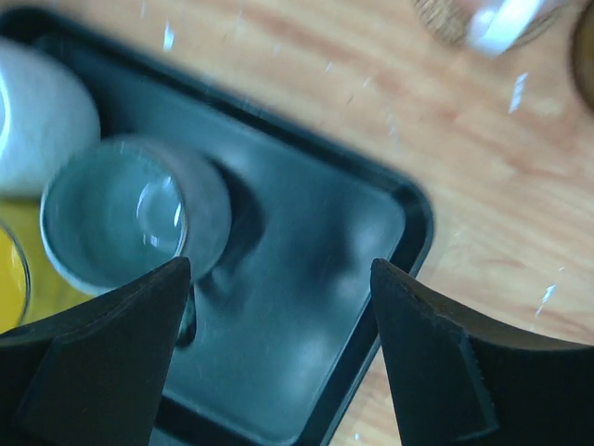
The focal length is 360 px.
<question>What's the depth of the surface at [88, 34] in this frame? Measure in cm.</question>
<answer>24.6 cm</answer>
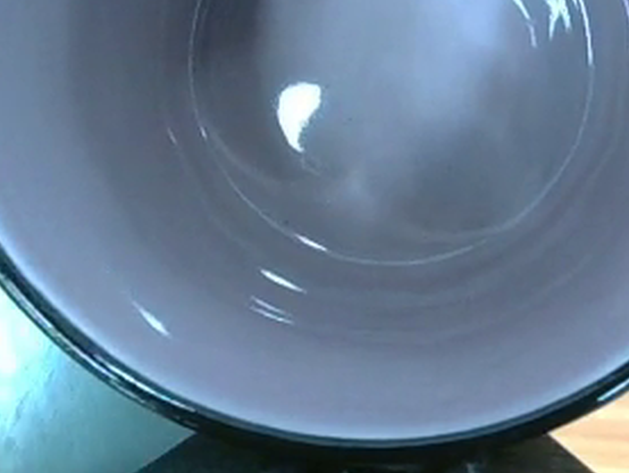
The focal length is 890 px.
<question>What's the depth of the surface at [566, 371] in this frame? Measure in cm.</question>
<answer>8.3 cm</answer>
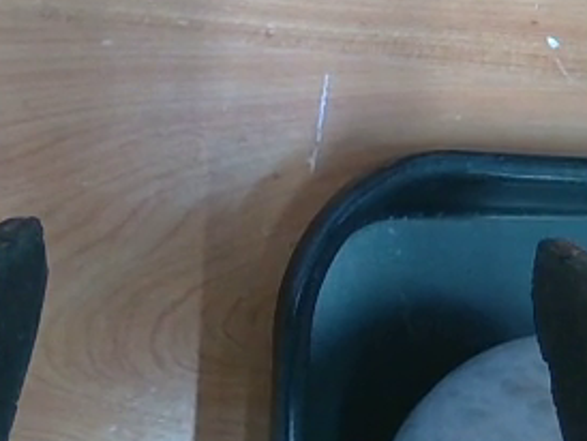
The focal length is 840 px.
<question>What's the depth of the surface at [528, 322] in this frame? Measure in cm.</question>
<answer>21.8 cm</answer>
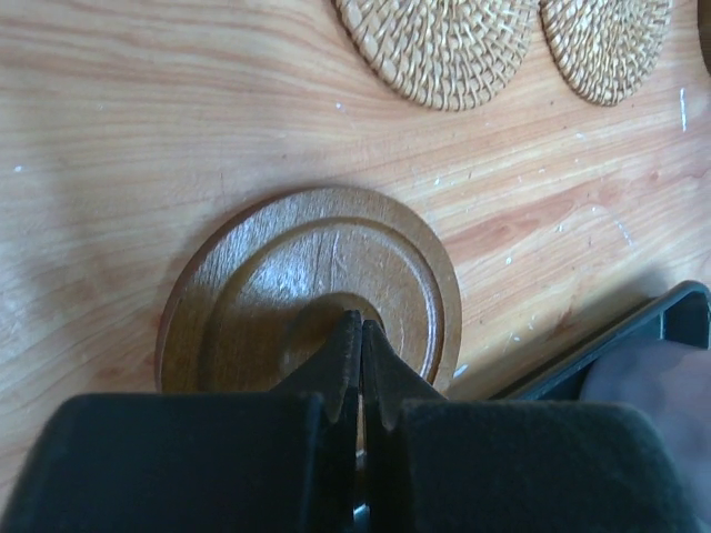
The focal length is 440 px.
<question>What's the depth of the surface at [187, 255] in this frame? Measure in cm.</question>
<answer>12.2 cm</answer>
